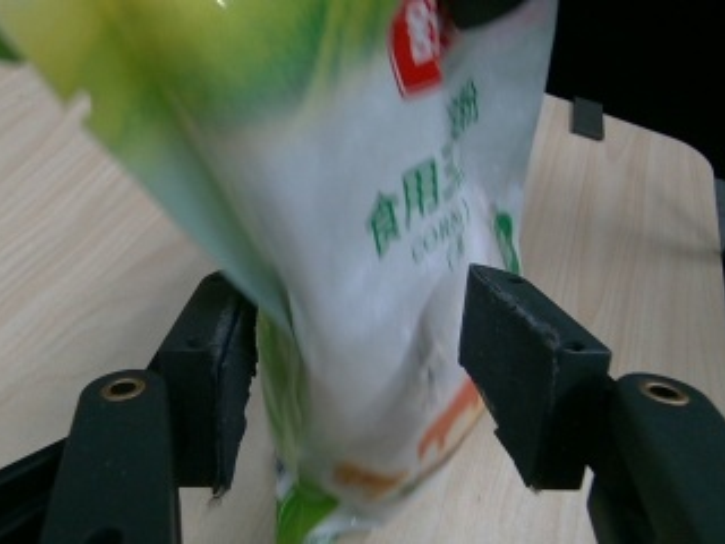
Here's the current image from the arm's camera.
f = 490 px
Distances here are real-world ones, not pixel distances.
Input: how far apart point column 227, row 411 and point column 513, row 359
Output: around 4.9 cm
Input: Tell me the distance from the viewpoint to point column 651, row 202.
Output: around 29.9 cm
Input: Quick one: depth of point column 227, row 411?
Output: around 7.4 cm
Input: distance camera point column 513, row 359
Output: around 8.8 cm
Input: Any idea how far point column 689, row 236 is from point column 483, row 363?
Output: around 24.6 cm
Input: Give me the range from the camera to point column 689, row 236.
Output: around 28.6 cm
